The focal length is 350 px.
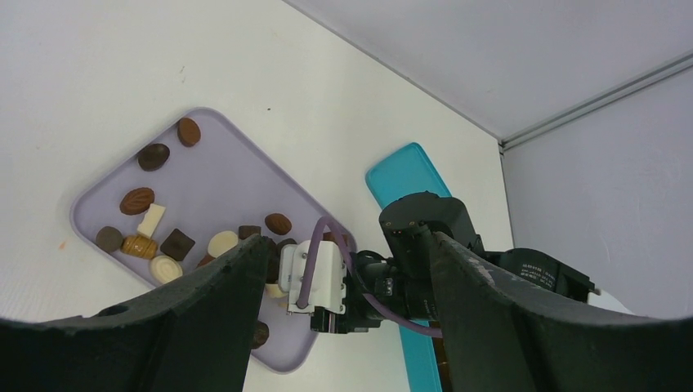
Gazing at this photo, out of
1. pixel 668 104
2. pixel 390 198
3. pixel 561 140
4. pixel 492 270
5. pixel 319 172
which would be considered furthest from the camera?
pixel 561 140

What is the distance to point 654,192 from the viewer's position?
72.1 centimetres

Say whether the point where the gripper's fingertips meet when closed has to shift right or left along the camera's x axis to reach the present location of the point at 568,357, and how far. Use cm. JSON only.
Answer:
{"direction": "right", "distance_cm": 3.6}

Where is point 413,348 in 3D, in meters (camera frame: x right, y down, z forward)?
(0.092, 0.225, 0.524)

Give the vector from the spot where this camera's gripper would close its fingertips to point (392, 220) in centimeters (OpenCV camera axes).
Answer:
(3.5, 0.1, 14.2)

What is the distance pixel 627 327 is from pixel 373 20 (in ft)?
2.45

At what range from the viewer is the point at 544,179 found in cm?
92.1

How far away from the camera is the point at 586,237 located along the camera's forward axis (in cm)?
80.0

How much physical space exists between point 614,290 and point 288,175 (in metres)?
0.71

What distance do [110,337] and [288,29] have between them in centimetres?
65.0

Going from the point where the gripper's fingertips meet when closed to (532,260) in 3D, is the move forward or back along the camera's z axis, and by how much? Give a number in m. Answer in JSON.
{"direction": "forward", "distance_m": 0.136}

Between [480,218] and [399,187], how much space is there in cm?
25.5

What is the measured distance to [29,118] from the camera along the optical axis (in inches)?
13.72

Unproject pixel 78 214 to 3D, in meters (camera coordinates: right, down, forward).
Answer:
(-0.271, 0.017, 0.346)

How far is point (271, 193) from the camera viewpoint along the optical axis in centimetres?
48.7

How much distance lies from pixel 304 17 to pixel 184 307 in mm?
681

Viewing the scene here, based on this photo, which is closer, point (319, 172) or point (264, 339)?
point (264, 339)

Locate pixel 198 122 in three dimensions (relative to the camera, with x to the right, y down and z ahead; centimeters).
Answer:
(-19.8, -9.7, 45.5)

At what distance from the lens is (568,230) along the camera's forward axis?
834 millimetres

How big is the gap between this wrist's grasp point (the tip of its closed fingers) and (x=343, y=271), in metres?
0.20

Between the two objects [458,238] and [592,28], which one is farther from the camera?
[592,28]

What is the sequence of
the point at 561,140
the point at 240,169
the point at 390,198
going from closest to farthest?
1. the point at 240,169
2. the point at 390,198
3. the point at 561,140

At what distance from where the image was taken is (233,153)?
47.1 centimetres

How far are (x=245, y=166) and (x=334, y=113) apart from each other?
211 mm

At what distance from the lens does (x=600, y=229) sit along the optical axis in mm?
782

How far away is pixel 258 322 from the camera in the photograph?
41.7 cm

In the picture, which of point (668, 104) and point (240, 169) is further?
point (668, 104)
